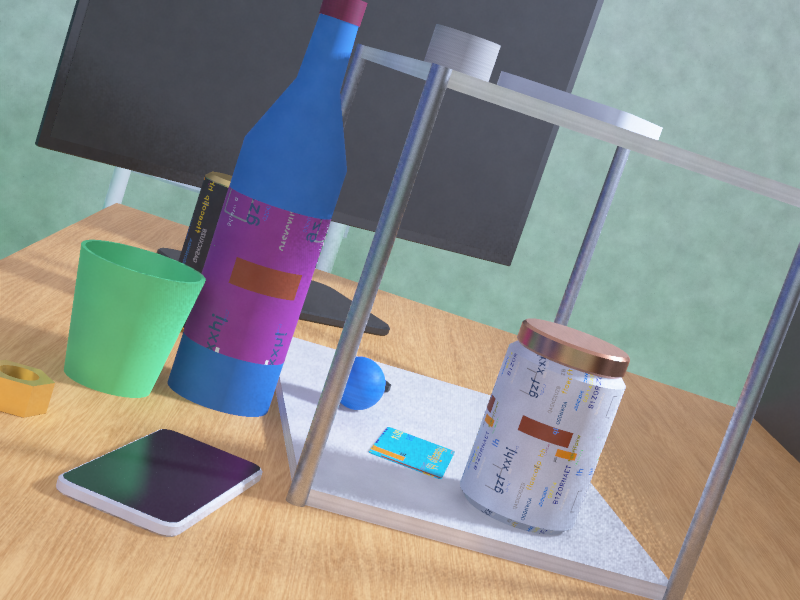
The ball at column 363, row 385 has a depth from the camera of 102.8 centimetres.
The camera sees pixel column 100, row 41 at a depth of 126.0 centimetres.
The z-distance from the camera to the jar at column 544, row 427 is 87.6 centimetres.
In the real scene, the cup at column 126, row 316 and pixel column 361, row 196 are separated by 58.3 centimetres, point to point.
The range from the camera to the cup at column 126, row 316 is 90.0 centimetres.
